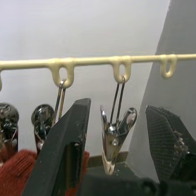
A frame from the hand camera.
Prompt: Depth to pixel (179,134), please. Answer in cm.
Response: 6.9cm

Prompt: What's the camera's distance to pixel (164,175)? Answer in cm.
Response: 7.2cm

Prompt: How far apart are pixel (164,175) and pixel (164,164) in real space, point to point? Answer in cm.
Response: 0.5cm

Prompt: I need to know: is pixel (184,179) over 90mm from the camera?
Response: no

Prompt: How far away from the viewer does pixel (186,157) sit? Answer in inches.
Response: 2.4in

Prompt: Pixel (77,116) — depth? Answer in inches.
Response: 3.1in

